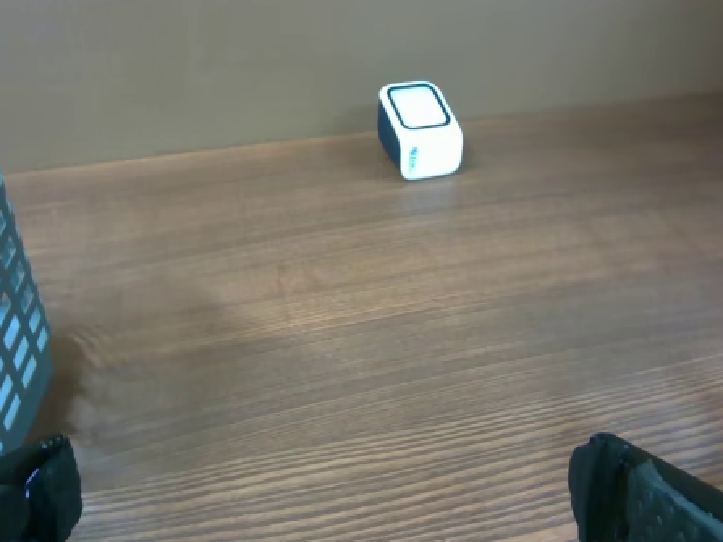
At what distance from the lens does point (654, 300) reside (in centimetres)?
55.5

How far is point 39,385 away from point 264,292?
220mm

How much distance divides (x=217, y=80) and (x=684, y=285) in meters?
0.621

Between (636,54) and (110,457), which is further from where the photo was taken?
(636,54)

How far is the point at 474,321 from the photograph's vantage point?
0.522m

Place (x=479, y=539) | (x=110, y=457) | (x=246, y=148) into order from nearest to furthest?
(x=479, y=539)
(x=110, y=457)
(x=246, y=148)

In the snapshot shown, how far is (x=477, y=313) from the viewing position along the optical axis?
53.0 cm

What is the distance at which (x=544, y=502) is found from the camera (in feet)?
1.271

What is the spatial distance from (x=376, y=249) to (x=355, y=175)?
162 millimetres

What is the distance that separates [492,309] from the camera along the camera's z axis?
0.535m

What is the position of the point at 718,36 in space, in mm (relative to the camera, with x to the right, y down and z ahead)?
(589, -387, 893)

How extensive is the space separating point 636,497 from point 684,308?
1.795 ft

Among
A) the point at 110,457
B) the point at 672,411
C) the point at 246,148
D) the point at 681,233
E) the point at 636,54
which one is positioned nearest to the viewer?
the point at 110,457

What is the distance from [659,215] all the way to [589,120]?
0.265m

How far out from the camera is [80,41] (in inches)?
24.66

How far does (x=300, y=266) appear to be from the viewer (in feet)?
1.880

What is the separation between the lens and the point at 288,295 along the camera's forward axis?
54.0 cm

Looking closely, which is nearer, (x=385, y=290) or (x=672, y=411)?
(x=672, y=411)

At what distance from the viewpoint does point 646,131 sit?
0.845 metres

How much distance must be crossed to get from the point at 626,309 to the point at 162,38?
628mm

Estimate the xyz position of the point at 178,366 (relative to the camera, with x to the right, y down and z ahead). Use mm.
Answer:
(-166, 86, 465)

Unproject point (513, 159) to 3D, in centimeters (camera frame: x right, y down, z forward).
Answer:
(21.7, -16.0, 76.7)

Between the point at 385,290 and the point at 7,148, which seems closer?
the point at 385,290
